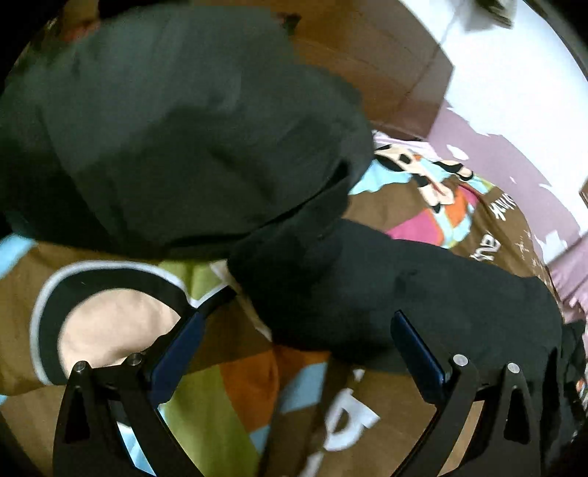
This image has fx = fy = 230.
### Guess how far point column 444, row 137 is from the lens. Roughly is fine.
approximately 35 inches

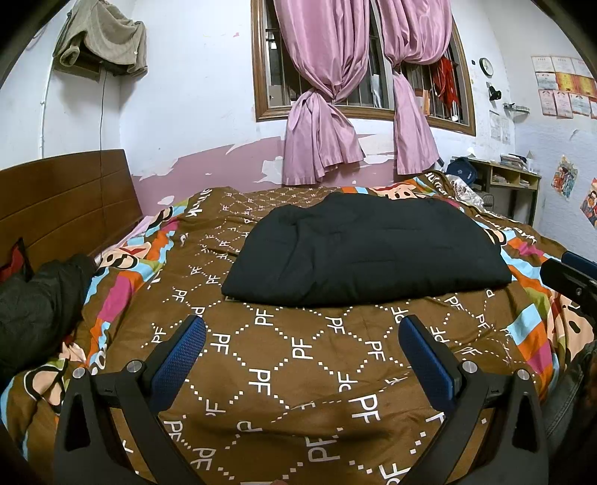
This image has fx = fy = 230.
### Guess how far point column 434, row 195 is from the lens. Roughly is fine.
approximately 41 inches

